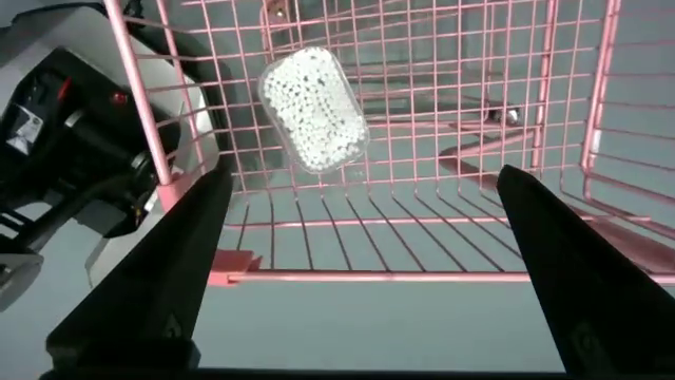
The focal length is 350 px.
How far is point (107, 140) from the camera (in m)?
0.73
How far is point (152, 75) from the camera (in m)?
0.69
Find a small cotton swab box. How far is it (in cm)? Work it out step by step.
Location: (308, 99)
Edge pixels: (288, 56), (340, 166)
Apparent size = √((340 − 288)² + (166 − 56)²) = 122 px
True size ≈ 9.2 cm
Depth = focal length × true size / apparent size = 350 × 9.2 / 122 = 26.4 cm
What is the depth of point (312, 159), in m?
0.28
